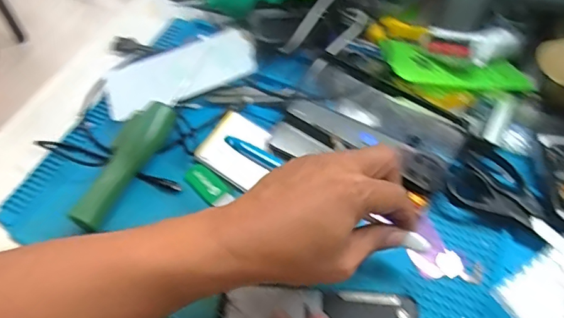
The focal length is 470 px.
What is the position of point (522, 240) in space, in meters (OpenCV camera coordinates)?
(0.213, 0.072, 0.421)

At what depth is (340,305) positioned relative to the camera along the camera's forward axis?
0.39 meters

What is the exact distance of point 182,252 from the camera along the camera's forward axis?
299mm

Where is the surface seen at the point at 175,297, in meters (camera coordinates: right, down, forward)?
(-0.069, 0.090, 0.309)

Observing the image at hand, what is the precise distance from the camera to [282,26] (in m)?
0.55

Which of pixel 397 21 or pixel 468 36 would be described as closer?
pixel 468 36

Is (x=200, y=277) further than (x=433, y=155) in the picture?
No

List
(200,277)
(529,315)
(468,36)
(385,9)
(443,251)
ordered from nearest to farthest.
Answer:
(200,277) → (529,315) → (443,251) → (468,36) → (385,9)

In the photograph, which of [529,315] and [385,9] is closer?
[529,315]

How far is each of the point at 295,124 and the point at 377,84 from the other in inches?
3.52

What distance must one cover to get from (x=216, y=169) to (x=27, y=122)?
213 mm

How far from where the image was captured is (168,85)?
0.49 metres

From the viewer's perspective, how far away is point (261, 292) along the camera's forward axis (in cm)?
39.0

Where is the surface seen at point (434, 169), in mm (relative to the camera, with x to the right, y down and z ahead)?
(141, 10, 438)

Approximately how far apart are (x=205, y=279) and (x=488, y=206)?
0.26 meters

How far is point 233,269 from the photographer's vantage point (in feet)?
0.99

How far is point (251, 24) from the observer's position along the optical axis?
53.4 cm

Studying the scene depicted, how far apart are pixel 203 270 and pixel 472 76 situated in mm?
356

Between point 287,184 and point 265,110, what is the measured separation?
18.3cm

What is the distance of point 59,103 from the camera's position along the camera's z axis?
0.52 m

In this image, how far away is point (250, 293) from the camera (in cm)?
39.0

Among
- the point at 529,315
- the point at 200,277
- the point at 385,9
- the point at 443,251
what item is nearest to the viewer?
the point at 200,277

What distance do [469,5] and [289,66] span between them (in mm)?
266
